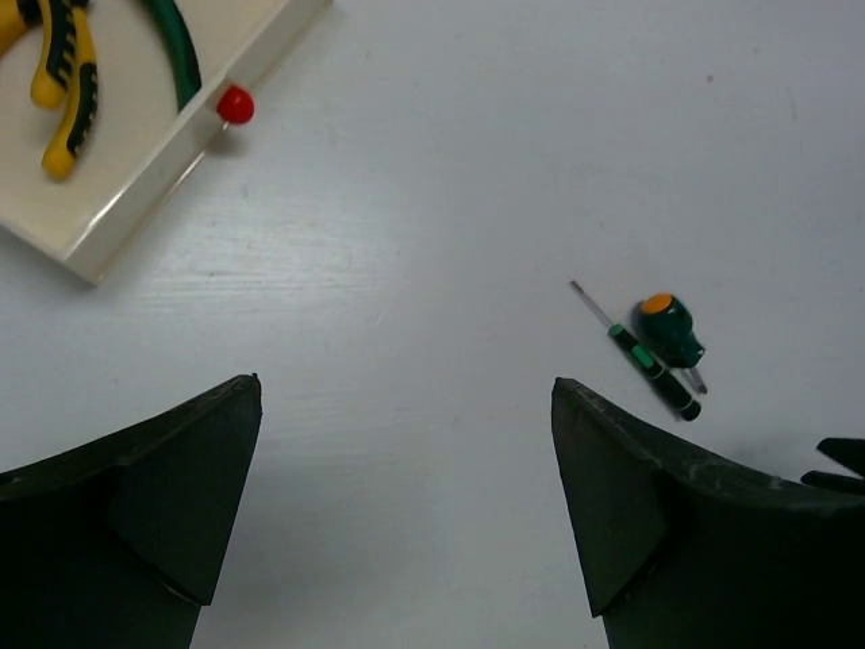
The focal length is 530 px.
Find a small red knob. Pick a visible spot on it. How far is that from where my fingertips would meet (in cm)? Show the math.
Where the fingertips would meet: pixel (403, 389), depth ≈ 14.9 cm
Small red knob: pixel (235, 107), depth ≈ 26.4 cm
Forward = object depth - fingertip depth = 26.4 - 14.9 = 11.5 cm
Right of the fingertips ≈ -8.8 cm
Down from the fingertips ≈ -12.8 cm
Total distance = sqrt(forward^2 + right^2 + down^2) = sqrt(11.5^2 + (-8.8)^2 + (-12.8)^2) = 19.3 cm
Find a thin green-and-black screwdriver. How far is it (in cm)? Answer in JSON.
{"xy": [671, 391], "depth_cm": 40.1}
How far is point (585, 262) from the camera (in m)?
0.392
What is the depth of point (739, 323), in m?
0.452
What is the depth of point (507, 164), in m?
0.371
